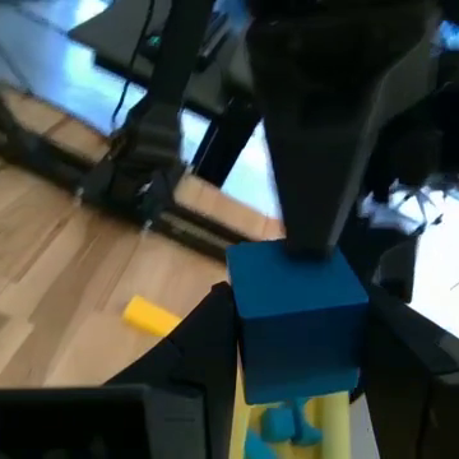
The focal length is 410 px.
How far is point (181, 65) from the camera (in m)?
0.518
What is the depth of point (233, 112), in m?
0.934
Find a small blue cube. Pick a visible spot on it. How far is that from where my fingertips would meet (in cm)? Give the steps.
Where the fingertips would meet: pixel (294, 300), depth: about 10.9 cm
Small blue cube: pixel (301, 298), depth: about 9.3 cm
Forward = object depth - fingertip depth = 9.3 - 10.9 = -1.6 cm
Right of the fingertips: about 0.0 cm
Down from the fingertips: about -0.3 cm
Total distance = sqrt(forward^2 + right^2 + down^2) = sqrt((-1.6)^2 + 0.0^2 + (-0.3)^2) = 1.6 cm
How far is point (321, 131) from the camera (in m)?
0.114
